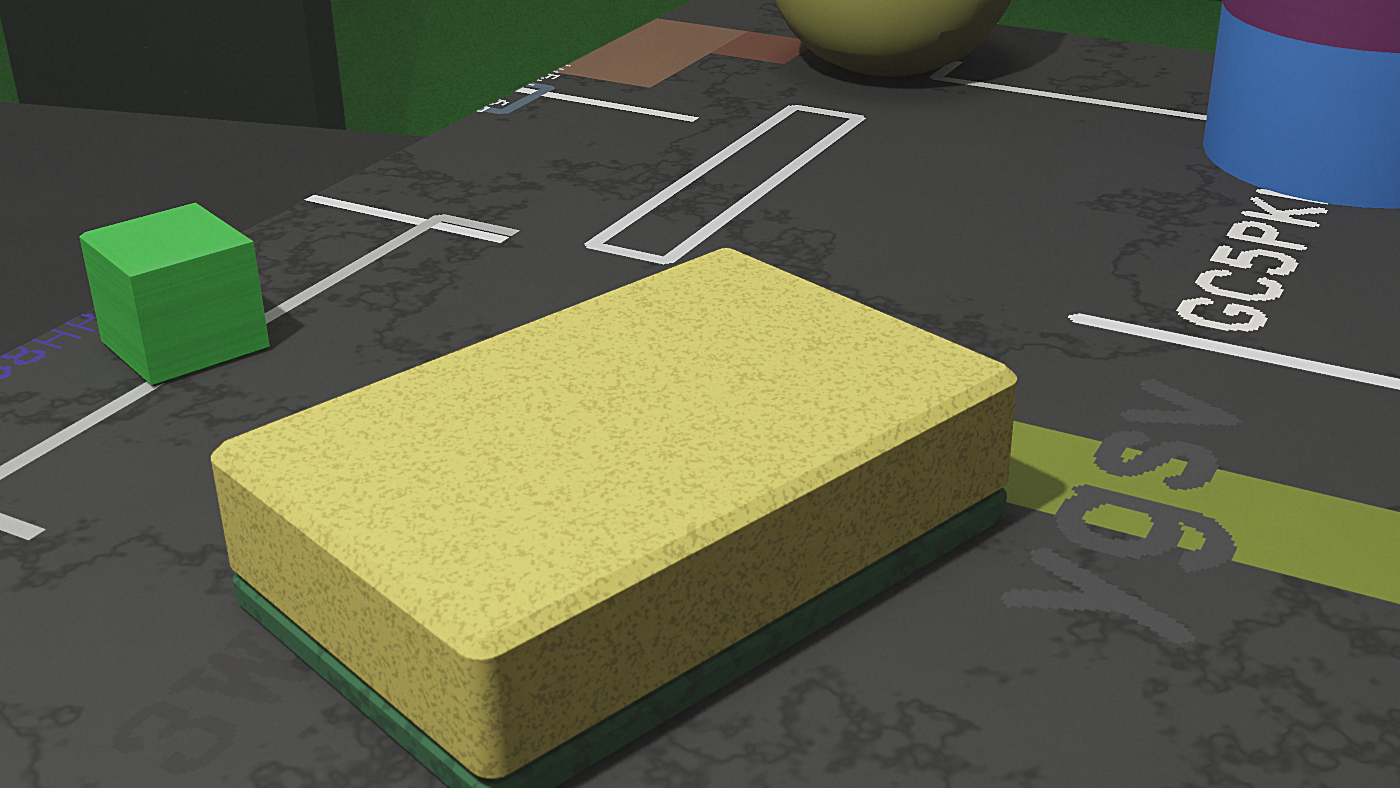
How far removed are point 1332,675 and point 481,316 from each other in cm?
19.6

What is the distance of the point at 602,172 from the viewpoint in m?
0.449

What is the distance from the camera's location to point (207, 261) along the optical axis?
34.2cm

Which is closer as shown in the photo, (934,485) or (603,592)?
(603,592)

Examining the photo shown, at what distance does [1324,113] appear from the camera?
1.358ft

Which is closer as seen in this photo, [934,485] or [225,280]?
[934,485]

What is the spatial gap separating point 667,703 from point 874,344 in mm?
78

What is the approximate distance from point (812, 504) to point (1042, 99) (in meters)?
0.276

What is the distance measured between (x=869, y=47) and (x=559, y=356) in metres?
0.234

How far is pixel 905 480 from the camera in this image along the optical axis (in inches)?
10.65

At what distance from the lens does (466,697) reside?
223mm

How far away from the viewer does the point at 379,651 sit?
24.0 centimetres

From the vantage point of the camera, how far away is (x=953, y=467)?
27.9cm

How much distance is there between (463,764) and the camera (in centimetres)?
23.1

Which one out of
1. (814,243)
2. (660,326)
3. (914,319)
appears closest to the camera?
(660,326)

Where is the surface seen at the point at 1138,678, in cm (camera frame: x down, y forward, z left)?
(4.4, 25.8, -6.8)

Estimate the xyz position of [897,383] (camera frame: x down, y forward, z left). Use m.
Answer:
(-0.002, 0.279, -0.033)
